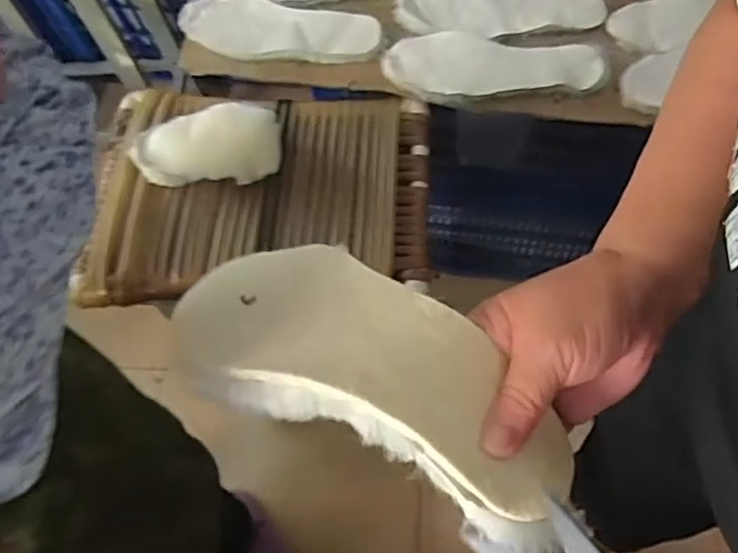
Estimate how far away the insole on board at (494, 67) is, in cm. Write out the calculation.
Edges: (381, 69), (605, 57)
Physical size ≈ 27.7 cm
Size in the image = √((605 − 381)² + (69 − 57)²) = 224 px
Focal length ≈ 670 px
Depth = focal length × physical size ÷ size in the image = 670 × 27.7 ÷ 224 = 82.9 cm
